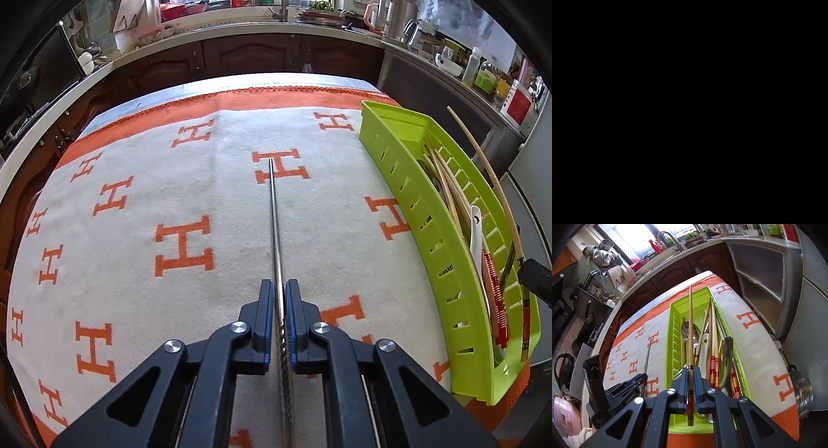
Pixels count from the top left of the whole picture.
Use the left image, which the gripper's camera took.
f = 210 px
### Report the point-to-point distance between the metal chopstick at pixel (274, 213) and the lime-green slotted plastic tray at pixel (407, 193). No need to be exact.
11cm.

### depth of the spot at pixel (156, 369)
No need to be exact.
5cm.

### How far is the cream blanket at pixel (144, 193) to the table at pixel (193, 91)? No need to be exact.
27cm.

